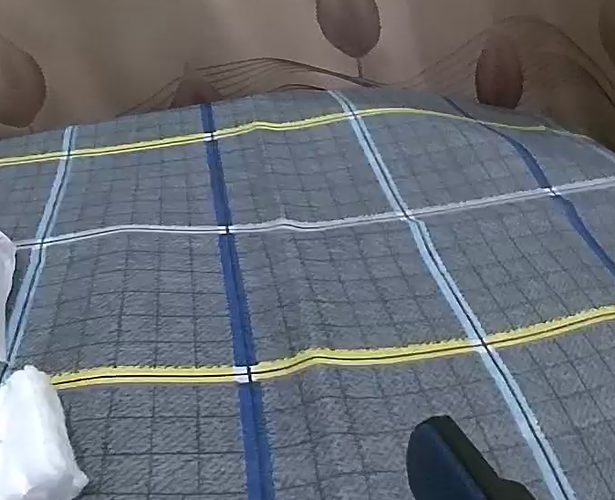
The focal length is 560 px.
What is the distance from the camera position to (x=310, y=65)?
448 millimetres

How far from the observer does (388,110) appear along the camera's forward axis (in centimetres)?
41.0

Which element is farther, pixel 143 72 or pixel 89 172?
pixel 143 72

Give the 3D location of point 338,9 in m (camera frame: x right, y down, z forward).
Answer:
(0.032, -0.193, 0.430)

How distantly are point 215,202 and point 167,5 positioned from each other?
0.524 feet

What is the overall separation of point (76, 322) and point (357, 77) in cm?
32.8

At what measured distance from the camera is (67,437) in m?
0.168

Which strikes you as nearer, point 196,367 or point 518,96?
point 196,367

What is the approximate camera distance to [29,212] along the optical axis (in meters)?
0.316

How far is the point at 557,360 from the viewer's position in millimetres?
226

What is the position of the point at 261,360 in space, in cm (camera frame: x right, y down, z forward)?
(-1.8, 4.5, 22.4)

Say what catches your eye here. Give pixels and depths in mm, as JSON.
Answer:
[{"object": "bedsheet", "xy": [357, 320], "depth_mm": 247}]

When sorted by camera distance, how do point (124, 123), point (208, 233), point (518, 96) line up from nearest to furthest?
1. point (208, 233)
2. point (124, 123)
3. point (518, 96)

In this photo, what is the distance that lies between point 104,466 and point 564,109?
0.524 meters

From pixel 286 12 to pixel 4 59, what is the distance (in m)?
0.223

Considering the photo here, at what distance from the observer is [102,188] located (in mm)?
339

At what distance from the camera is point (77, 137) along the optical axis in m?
0.388

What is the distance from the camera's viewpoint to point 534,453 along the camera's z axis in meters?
0.185
